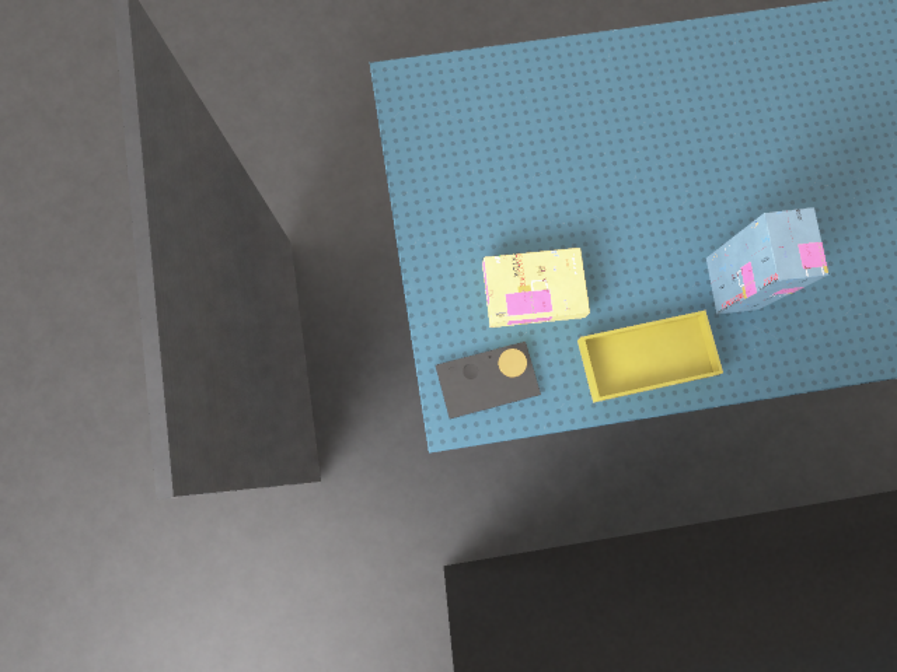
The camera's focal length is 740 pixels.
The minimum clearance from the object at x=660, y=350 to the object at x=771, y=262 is 0.03 m.
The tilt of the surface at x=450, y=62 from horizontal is 0°.
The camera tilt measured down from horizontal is 80°.
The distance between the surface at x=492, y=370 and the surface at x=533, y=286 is 0.15 m.
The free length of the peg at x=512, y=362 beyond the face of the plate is 0.01 m.
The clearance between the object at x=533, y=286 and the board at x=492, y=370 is 0.03 m.
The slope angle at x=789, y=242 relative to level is 0°.
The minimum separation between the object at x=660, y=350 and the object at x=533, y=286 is 0.03 m.
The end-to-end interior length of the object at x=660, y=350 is 0.19 m.
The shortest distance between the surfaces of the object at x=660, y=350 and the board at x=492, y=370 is 0.08 m.
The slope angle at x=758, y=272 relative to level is 90°.
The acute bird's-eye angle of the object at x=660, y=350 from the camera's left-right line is 12°.
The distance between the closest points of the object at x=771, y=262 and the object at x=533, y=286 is 0.21 m.
